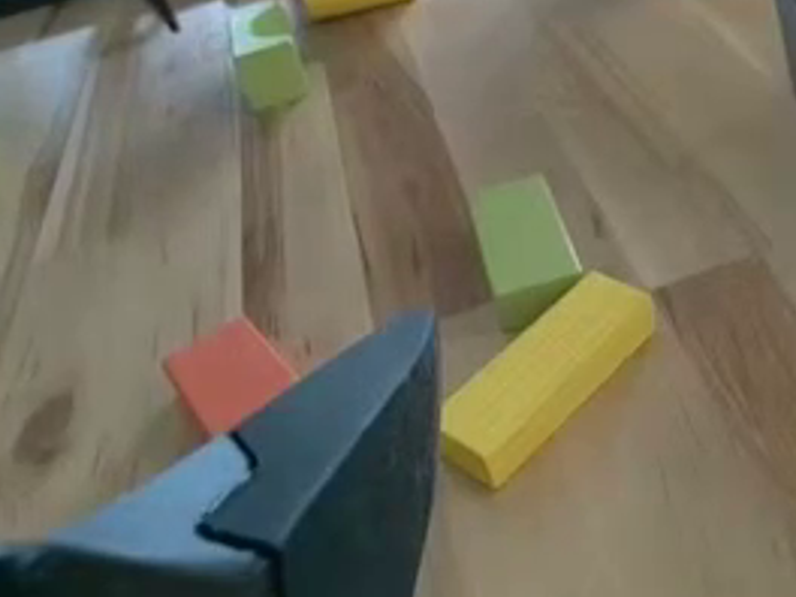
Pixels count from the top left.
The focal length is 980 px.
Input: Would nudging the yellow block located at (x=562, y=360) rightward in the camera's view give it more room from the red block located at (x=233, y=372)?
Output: yes
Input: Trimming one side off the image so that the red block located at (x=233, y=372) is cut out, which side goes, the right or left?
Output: left
